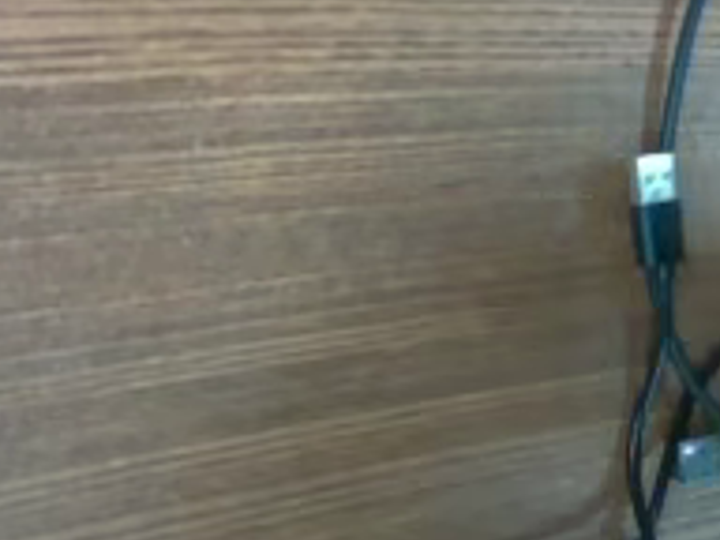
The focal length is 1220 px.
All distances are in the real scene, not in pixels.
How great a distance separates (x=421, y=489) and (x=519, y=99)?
10.0cm

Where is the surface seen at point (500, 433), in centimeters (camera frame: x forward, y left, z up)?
(30.5, -3.5, -4.1)

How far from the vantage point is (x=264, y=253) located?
0.951 ft

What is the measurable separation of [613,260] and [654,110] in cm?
4.3

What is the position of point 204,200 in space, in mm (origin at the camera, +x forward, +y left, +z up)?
(286, 32, 15)

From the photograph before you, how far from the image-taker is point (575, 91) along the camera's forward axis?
1.035ft

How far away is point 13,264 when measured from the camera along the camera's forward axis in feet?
0.899

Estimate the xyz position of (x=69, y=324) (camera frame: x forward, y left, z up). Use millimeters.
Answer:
(277, 58, -11)

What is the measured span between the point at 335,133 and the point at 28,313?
0.077 meters

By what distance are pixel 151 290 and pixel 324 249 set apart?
0.039m

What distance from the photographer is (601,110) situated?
1.042 ft

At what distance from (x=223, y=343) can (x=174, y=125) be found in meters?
0.049

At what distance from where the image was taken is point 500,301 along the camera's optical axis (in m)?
0.307

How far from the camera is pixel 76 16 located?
0.280 meters

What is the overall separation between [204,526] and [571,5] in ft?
0.516

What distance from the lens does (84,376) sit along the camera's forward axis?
10.92 inches

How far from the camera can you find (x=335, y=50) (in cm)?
29.7

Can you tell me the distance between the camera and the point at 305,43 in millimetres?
294
